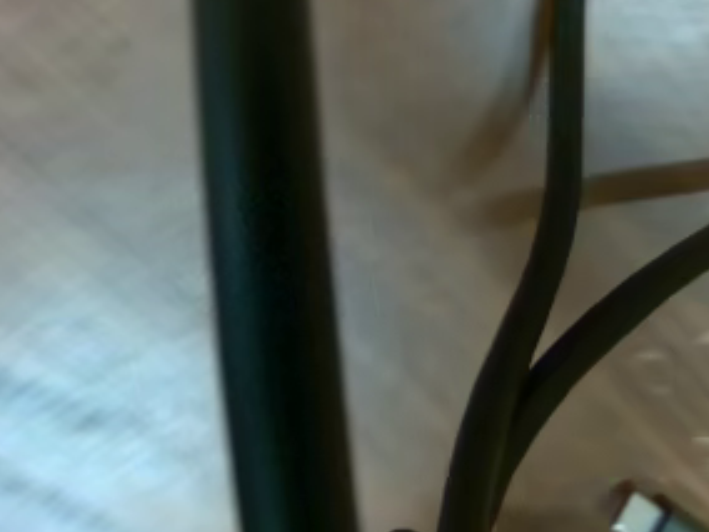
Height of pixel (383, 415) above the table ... 0 mm
